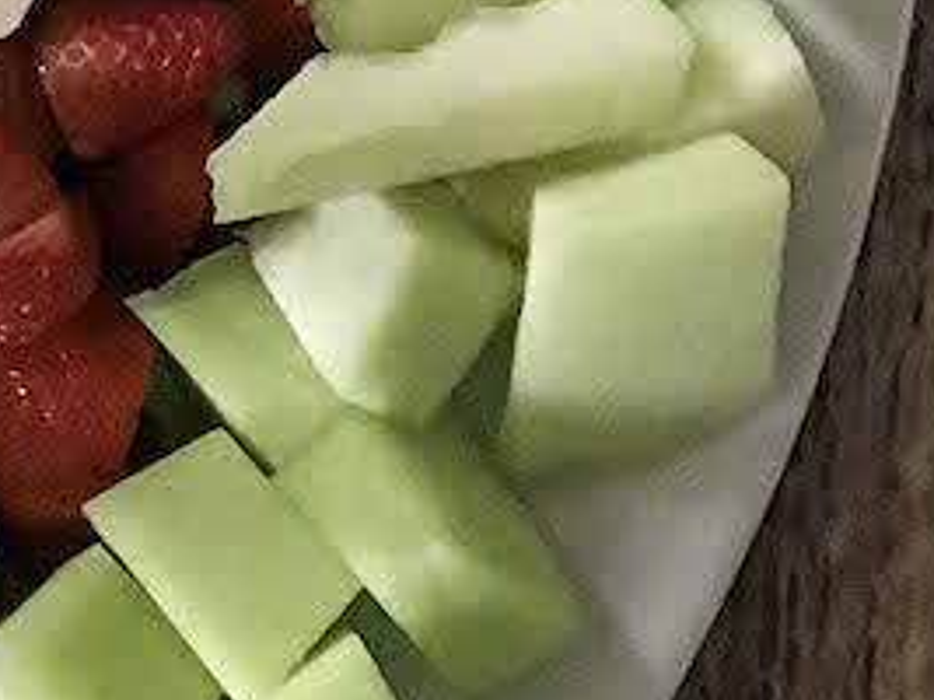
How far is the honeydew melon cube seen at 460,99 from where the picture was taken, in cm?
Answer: 53.3
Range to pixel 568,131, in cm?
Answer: 53.3
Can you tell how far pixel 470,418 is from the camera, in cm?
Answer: 54.7
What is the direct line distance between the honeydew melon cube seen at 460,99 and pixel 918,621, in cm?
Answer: 9.5
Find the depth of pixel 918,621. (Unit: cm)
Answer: 57.5
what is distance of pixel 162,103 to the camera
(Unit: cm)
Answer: 54.6
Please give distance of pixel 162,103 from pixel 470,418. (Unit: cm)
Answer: 4.8
